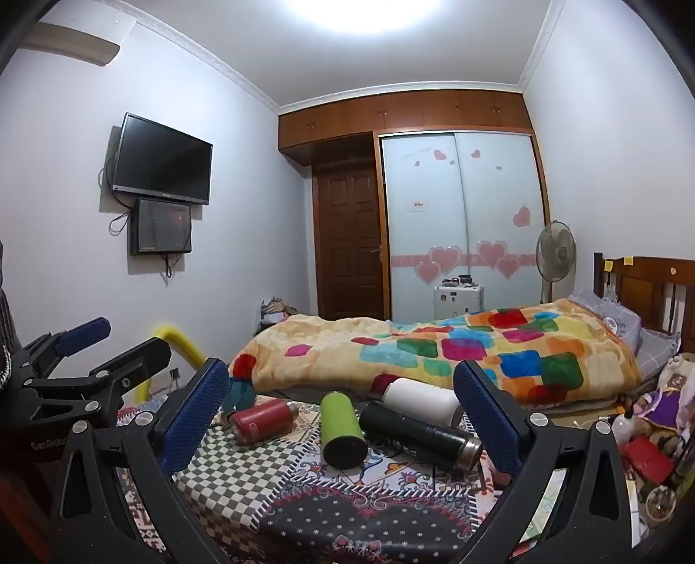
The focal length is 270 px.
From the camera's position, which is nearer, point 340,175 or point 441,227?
point 441,227

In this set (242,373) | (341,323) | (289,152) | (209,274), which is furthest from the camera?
(289,152)

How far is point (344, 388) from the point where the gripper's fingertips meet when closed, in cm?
68.1

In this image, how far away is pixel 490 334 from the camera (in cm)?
93.8

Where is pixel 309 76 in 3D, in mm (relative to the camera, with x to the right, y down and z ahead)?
(-275, -1909, 1867)

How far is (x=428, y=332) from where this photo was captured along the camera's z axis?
40.31 inches

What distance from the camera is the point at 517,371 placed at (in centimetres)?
67.5

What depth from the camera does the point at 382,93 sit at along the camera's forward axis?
2.116 m

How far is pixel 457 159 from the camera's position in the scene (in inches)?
79.62

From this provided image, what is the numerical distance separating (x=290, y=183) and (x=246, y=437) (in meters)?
2.824

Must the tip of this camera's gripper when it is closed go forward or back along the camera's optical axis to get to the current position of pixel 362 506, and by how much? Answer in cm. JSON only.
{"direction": "forward", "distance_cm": 12.4}

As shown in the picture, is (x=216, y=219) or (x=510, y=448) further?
(x=216, y=219)

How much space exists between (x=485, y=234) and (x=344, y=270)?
64.70 inches

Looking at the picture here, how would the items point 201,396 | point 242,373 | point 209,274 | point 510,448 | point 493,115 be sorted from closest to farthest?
point 510,448
point 201,396
point 242,373
point 209,274
point 493,115

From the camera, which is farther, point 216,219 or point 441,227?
point 441,227

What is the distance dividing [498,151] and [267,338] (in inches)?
93.28

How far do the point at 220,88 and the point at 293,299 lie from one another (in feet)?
7.234

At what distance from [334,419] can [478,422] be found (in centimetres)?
35.3

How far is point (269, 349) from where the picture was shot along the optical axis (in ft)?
3.157

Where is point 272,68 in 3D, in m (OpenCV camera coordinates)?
(-0.574, -1.870, 1.669)

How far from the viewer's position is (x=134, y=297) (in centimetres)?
109.2

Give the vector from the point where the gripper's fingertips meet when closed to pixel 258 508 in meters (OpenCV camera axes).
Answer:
(-0.105, 0.246, 0.115)

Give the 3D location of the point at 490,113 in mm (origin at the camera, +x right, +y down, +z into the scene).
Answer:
(1404, -1632, 1823)

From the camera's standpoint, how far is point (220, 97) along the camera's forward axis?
1582 mm

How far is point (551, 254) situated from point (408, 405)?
5.605 ft

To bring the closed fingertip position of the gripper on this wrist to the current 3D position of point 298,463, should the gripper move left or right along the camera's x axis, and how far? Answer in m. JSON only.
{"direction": "left", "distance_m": 0.066}

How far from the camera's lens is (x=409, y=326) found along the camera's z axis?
4.291 feet
